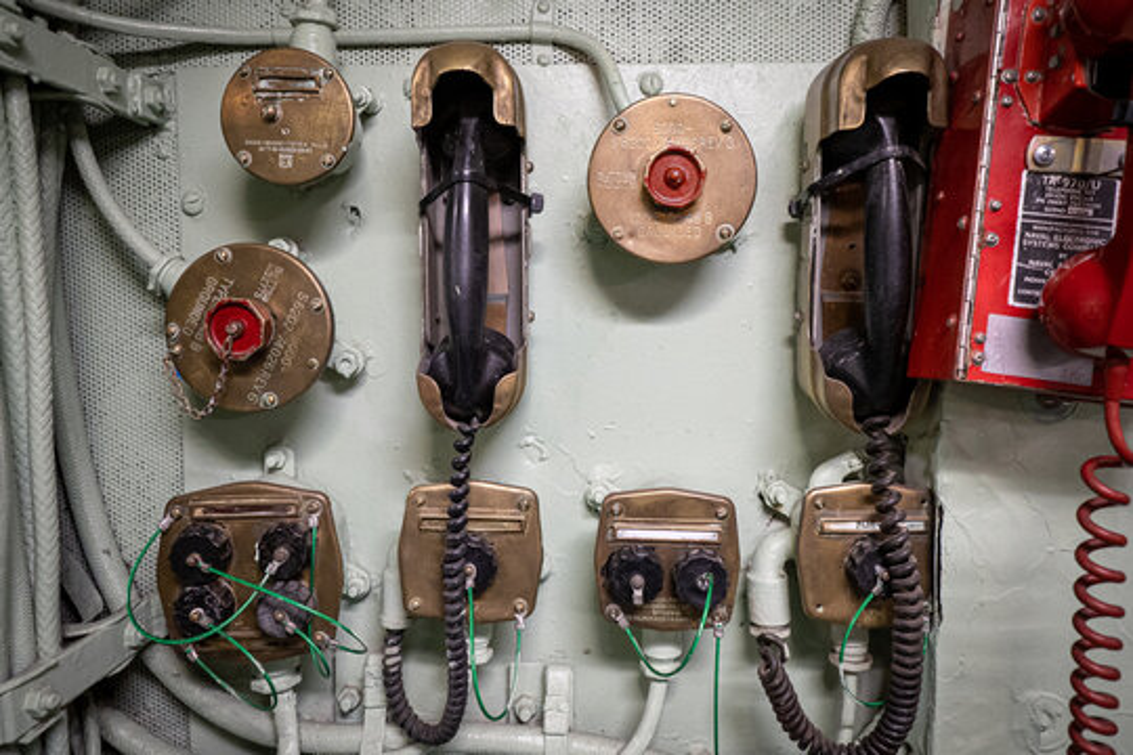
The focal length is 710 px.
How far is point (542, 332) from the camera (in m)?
0.560
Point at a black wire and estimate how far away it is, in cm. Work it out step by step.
Position in the image: (450, 617)
Endpoints: (424, 743), (475, 420)
Apparent span = √((475 − 424)² + (743 − 420)²) = 327 px
Actual span ≈ 23.2 cm
Depth = focal length × actual span ÷ apparent span = 710 × 23.2 ÷ 327 = 50.4 cm
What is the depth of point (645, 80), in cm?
54.0
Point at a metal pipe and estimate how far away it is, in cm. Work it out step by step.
Position in the image: (116, 214)
Endpoints: (68, 7), (170, 290)
Apparent span = √((170 − 68)² + (290 − 7)²) = 301 px
Actual span ≈ 23.3 cm
Depth = focal length × actual span ÷ apparent span = 710 × 23.3 ÷ 301 = 55.0 cm
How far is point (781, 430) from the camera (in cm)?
55.4
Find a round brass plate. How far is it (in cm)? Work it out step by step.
Position in the image: (638, 154)
Endpoints: (615, 240), (729, 116)
Apparent span = √((729 − 615)² + (240 − 116)²) = 168 px
Actual span ≈ 11.5 cm
Depth = focal length × actual span ÷ apparent span = 710 × 11.5 ÷ 168 = 48.6 cm
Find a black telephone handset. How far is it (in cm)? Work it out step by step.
Position in the image: (882, 256)
Endpoints: (873, 416), (886, 84)
Apparent span = √((886 − 873)² + (416 − 84)²) = 332 px
Actual span ≈ 21.9 cm
Depth = focal length × actual span ÷ apparent span = 710 × 21.9 ÷ 332 = 46.8 cm
